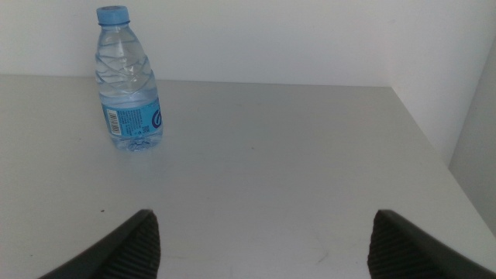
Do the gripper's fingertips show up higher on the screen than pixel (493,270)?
Yes.
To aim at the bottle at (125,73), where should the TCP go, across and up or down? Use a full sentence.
Getting the TCP in line with the bottle at (125,73) takes 142 millimetres to the left and 9 millimetres up.
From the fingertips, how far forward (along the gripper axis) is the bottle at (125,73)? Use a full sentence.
The forward offset of the bottle at (125,73) from the gripper's fingertips along the approach axis is 287 millimetres.
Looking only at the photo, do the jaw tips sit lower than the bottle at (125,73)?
Yes.
